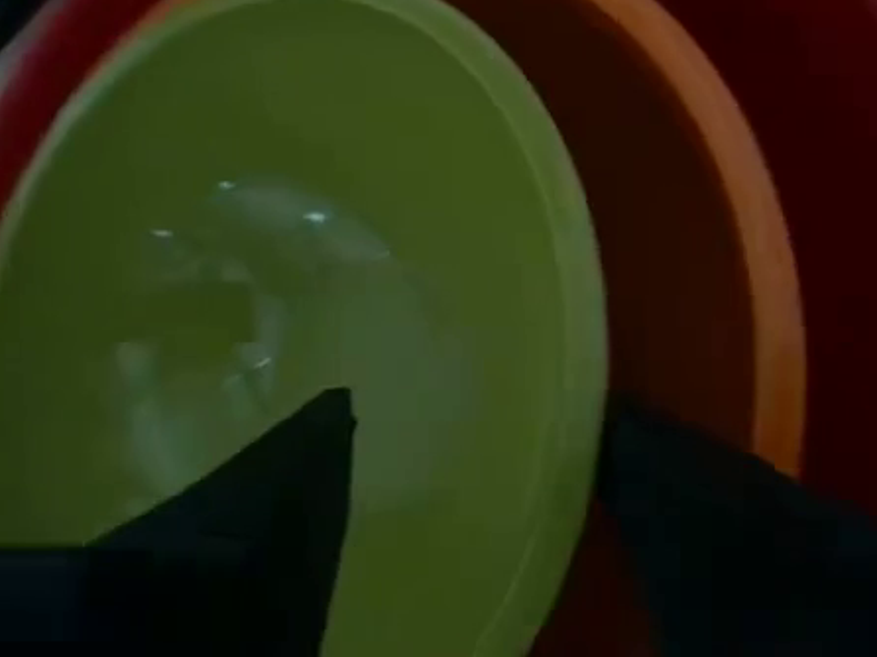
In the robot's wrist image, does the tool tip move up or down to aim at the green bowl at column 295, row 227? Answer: up
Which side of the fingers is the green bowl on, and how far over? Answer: left 0.052 metres
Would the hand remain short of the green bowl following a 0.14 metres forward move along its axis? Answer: no
